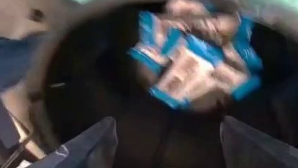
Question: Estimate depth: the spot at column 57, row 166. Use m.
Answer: 0.061 meters

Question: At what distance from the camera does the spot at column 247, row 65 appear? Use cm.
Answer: 18.8 centimeters

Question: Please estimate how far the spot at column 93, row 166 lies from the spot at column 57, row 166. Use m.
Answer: 0.015 meters

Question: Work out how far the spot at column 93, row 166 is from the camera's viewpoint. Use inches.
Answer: 2.9 inches

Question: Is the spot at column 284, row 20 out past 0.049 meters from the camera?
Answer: yes

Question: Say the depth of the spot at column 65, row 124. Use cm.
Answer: 15.8 centimeters

